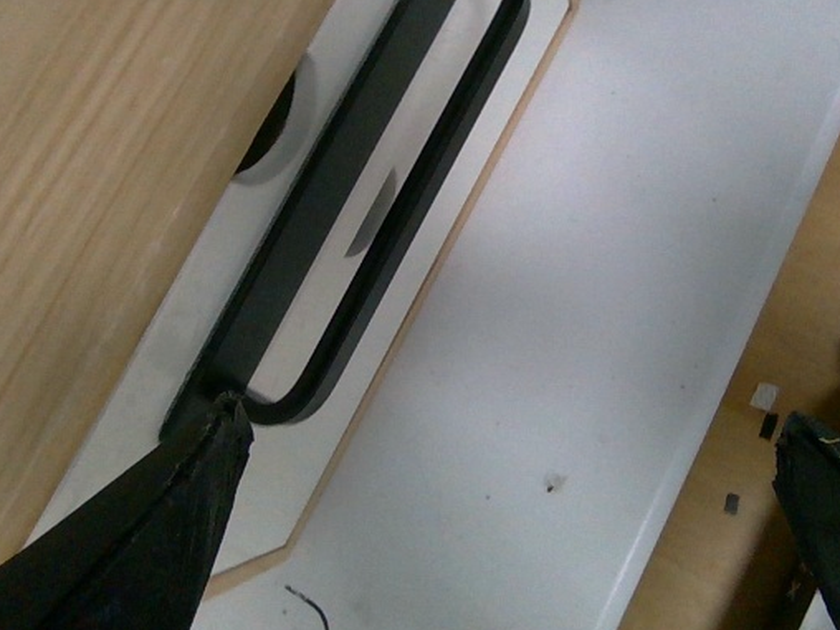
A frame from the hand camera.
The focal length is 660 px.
The separation between the fingertips and the handle seen at (417, 190) measures 108mm.
